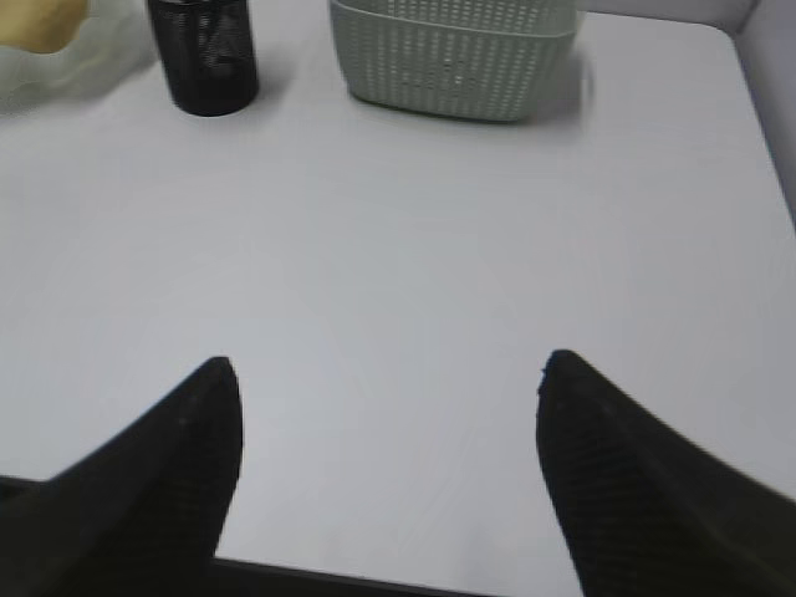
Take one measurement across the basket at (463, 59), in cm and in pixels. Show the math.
Actual span ≈ 17.6 cm
Edge pixels: (338, 60), (561, 60)
Span in the image = 561 − 338 = 223 px
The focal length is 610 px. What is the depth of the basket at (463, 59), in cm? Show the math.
Depth = focal length × actual span / span in the image = 610 × 17.6 / 223 = 48.1 cm
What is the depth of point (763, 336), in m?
0.399
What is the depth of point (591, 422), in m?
0.095
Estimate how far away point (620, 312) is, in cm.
40.6
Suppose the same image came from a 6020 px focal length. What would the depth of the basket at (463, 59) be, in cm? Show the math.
Depth = focal length × actual span / span in the image = 6020 × 17.6 / 223 = 475.1 cm
